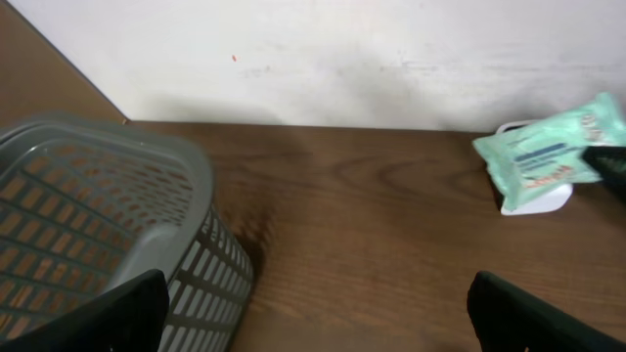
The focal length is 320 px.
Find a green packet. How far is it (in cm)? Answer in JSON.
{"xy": [531, 154], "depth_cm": 32.3}
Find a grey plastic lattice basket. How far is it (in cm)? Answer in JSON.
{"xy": [110, 216], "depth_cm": 47.9}
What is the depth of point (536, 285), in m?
0.435
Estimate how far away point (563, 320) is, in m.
0.064
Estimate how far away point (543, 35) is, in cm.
40.0
